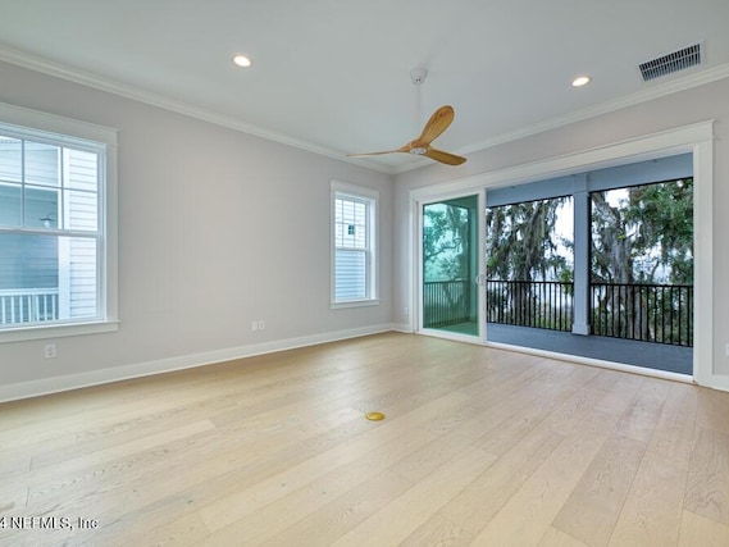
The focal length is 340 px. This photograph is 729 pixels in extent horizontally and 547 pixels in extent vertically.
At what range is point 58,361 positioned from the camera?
9.79ft

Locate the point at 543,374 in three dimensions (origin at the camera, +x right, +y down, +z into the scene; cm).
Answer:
(183, 103, 340)

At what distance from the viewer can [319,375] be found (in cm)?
339

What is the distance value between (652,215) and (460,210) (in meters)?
3.51

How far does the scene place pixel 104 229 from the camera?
321 cm

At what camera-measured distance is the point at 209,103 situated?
3595 millimetres

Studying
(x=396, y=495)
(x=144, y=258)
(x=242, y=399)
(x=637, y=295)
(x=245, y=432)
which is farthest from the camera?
(x=637, y=295)

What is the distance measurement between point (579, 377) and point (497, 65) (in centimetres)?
302

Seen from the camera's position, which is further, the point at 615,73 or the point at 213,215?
the point at 213,215

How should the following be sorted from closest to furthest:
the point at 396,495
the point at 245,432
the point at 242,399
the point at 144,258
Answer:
the point at 396,495 → the point at 245,432 → the point at 242,399 → the point at 144,258

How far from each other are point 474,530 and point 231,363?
3180mm

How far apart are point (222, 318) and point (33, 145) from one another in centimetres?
226

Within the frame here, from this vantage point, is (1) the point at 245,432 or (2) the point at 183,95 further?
(2) the point at 183,95

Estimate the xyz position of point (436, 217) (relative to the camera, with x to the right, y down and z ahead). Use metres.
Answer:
(1.16, -0.91, 5.41)

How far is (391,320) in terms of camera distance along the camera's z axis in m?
5.93

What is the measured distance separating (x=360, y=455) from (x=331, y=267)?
10.8ft

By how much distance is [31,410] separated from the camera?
2.59 metres

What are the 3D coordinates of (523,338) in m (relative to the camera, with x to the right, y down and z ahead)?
(2.63, 1.08, 5.53)

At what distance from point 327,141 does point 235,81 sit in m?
1.63

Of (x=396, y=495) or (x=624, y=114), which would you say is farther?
(x=624, y=114)

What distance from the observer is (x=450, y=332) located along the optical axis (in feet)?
17.2

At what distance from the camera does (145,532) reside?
1381mm

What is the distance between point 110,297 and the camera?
10.6 feet
